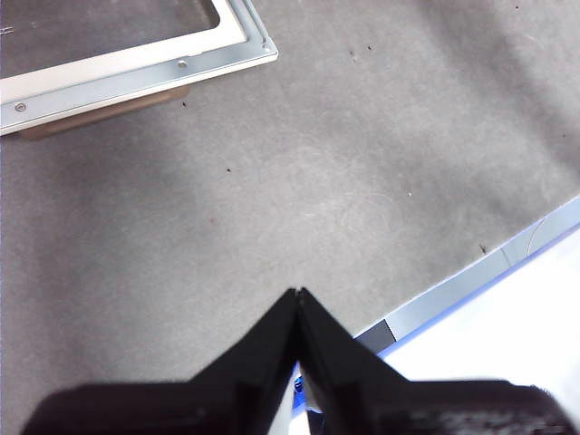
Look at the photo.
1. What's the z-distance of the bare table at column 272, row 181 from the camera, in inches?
~15.1in
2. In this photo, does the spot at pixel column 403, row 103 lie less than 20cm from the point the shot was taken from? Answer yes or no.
no
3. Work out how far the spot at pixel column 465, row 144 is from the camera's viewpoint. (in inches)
~18.2in
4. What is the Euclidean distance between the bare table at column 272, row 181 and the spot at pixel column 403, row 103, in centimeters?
~18.1cm
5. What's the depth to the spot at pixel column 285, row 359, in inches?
~3.8in
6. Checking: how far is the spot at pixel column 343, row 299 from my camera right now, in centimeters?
~37.4cm
